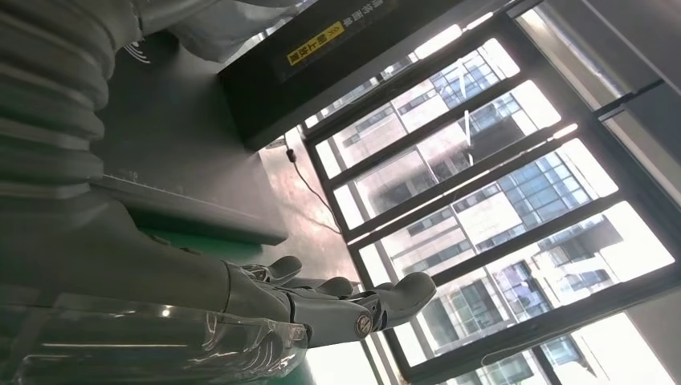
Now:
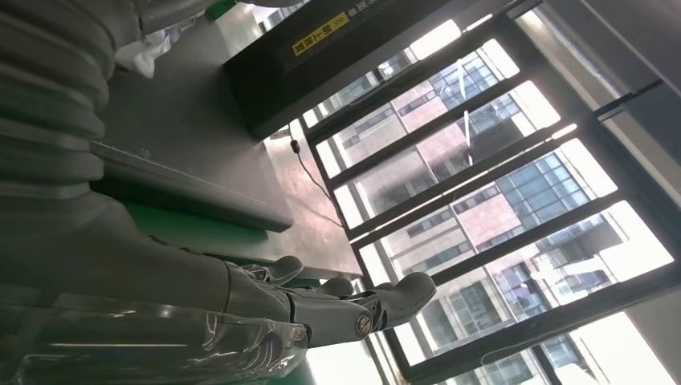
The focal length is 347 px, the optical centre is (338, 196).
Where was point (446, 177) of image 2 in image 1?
[447, 177]
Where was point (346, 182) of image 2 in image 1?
[346, 182]
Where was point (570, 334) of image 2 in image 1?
[571, 333]
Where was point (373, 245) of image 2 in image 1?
[373, 245]
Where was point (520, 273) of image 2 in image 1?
[521, 272]
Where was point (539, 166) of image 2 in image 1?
[540, 164]
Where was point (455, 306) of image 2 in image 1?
[456, 305]
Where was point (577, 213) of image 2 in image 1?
[578, 213]
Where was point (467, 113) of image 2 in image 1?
[468, 112]
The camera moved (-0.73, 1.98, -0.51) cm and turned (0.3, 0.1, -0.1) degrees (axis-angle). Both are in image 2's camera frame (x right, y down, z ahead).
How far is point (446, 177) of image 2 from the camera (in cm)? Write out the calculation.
Match in image 1: (447, 177)
Lens distortion: small
With the camera's turn undone = (447, 177) rotated by (-0.3, -0.1, 0.1) degrees = (446, 179)
Parallax in y = 179 - 177 = 2 px, too small to triangulate
Estimated depth ≈ 283.9 cm
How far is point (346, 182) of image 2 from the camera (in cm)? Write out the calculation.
Match in image 1: (346, 182)
Lens distortion: small
With the camera's turn undone = (346, 182) rotated by (-0.3, -0.1, 0.1) degrees = (345, 184)
Parallax in y = 184 - 182 = 2 px, too small to triangulate
Estimated depth ≈ 327.2 cm
